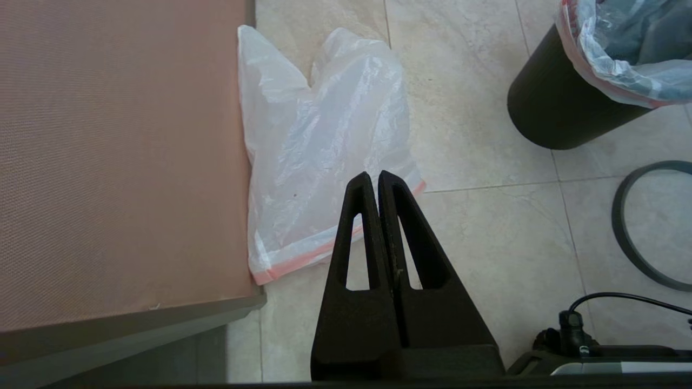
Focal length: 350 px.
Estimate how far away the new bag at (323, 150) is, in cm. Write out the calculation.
Real span ~ 27.2 cm
Edge pixels: (248, 155), (409, 146)
Span in pixels = sqrt((409 - 248)**2 + (155 - 146)**2) = 161 px
Distance from the camera = focal length * real span / span in pixels = 350 * 27.2 / 161 = 59.1 cm
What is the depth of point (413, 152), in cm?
72.3
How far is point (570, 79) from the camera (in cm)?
54.7
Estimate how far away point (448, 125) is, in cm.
74.1
